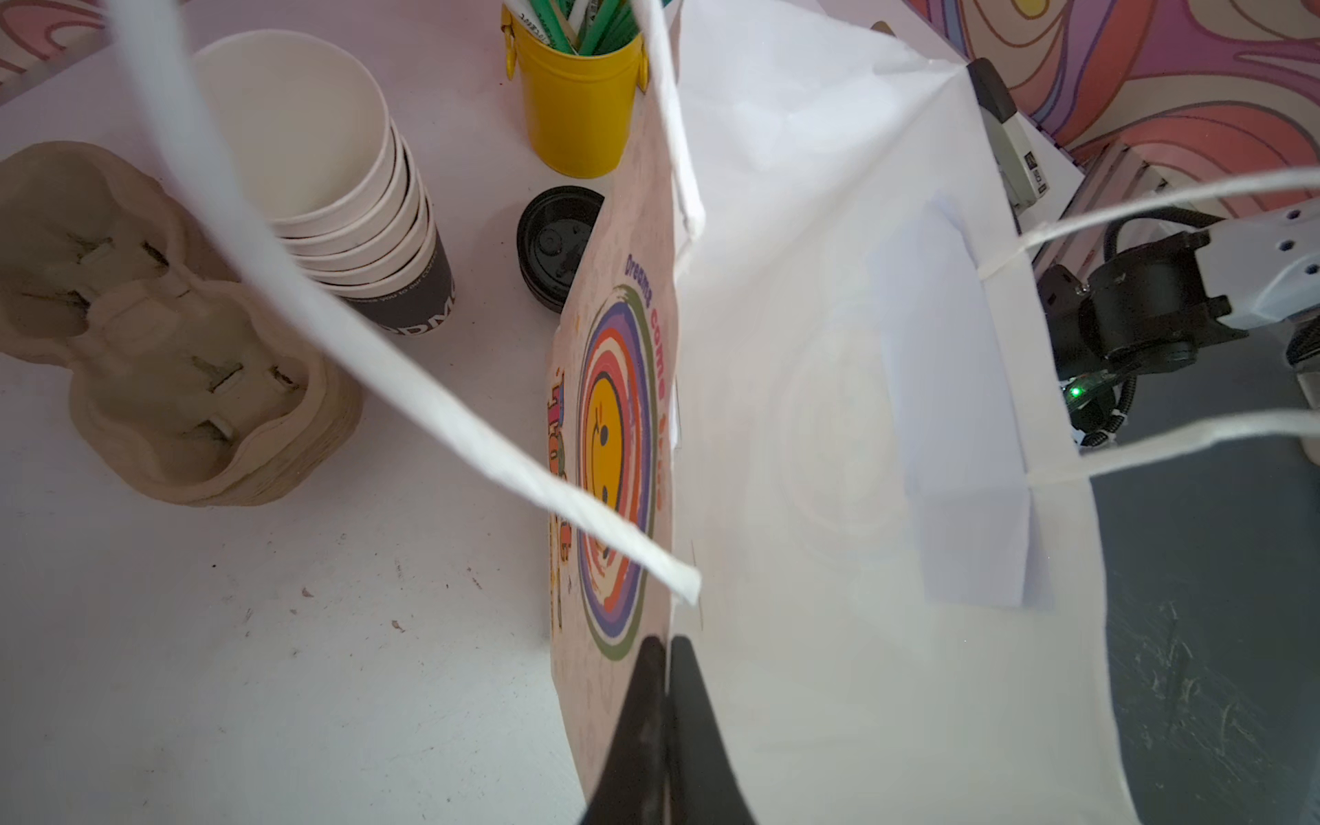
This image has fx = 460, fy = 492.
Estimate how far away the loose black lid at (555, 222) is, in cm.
34.2
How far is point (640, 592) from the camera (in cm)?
11.0
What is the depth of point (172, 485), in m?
0.24
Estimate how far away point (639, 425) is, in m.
0.12
